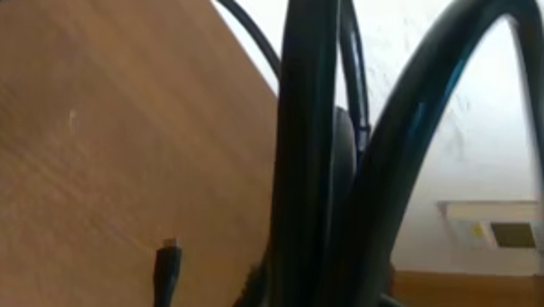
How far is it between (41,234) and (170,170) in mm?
137

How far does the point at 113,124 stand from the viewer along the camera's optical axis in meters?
0.471

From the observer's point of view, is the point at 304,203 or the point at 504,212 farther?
the point at 504,212

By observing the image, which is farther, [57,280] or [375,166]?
[57,280]

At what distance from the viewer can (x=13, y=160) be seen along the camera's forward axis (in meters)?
0.397

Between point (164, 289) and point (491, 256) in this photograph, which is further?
point (491, 256)

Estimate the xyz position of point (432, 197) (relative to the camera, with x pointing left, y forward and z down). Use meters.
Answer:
(-0.219, 0.801, 0.059)

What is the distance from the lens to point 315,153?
7.5 cm

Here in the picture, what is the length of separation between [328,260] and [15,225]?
1.205 feet

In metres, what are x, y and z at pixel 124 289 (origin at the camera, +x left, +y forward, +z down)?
(0.113, 0.479, 0.104)

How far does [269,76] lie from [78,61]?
0.264 metres

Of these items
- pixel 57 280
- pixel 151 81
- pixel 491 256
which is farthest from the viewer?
pixel 491 256

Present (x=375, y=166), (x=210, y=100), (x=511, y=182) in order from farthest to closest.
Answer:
(x=511, y=182), (x=210, y=100), (x=375, y=166)

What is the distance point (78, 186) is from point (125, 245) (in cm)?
6.8

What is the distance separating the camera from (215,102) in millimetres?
586

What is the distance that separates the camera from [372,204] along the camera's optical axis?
69 mm

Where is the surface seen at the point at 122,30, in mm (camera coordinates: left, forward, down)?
(118, 479, -98)

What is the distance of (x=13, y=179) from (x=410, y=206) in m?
0.572

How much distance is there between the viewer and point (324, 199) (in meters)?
0.075

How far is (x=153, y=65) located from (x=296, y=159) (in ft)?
1.490

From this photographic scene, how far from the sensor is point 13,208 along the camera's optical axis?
1.303ft

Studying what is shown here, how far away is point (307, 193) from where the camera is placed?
0.074 meters

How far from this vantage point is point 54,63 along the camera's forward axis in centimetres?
42.4
